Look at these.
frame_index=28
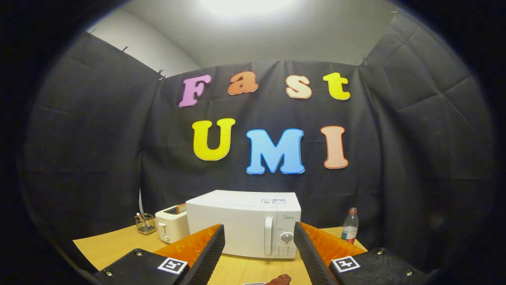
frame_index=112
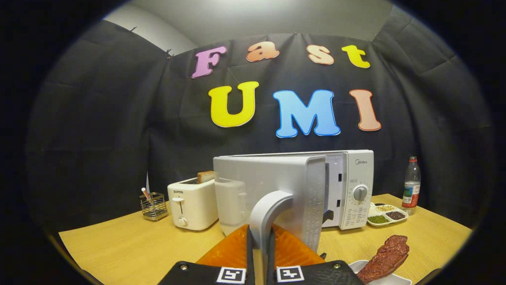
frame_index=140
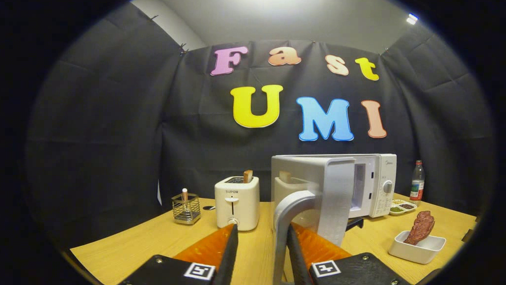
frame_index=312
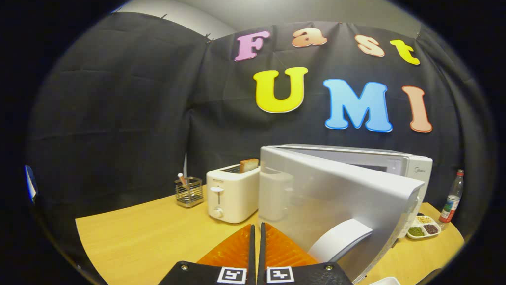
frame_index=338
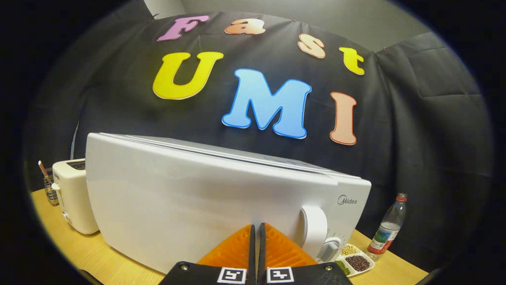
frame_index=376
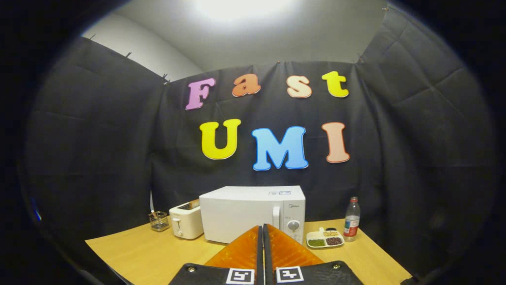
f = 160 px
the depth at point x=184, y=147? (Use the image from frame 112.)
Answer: Its depth is about 89.6 cm.
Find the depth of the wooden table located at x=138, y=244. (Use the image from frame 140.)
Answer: Depth: 25.3 cm.
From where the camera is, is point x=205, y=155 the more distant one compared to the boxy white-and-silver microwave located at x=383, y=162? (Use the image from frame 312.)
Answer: yes
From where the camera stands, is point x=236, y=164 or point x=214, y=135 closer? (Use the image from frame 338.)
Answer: It looks like point x=236, y=164 is nearer.
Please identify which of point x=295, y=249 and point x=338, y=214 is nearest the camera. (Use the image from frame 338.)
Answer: Point x=295, y=249.
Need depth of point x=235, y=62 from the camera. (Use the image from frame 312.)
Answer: It's 95.8 cm away.
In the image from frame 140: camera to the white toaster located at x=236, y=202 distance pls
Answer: It's roughly 40.3 cm from the lens.
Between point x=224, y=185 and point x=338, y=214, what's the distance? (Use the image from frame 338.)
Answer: I get 12.9 cm.
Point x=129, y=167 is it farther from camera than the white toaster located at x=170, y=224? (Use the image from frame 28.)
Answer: yes
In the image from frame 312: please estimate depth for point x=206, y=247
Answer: Around 25.7 cm.
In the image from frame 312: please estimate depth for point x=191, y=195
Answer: I'd estimate 51.1 cm.
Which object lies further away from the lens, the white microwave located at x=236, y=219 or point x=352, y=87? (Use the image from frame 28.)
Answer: Point x=352, y=87 sits farther back.
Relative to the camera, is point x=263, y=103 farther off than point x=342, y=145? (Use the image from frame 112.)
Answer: yes
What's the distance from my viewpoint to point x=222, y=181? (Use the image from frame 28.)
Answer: Its depth is about 94.1 cm.
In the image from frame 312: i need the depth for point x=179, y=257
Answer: Depth: 21.2 cm.
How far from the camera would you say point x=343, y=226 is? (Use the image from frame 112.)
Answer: About 29.5 cm.
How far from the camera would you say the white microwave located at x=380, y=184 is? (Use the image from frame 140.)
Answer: Somewhere near 34.8 cm.
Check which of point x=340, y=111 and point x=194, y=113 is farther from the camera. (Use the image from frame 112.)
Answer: Point x=194, y=113, I'd say.
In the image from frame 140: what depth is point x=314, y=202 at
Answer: I'd estimate 12.0 cm.
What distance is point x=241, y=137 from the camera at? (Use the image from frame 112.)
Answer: Close to 85.4 cm.
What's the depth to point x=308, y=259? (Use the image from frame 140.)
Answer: It's 6.8 cm away.
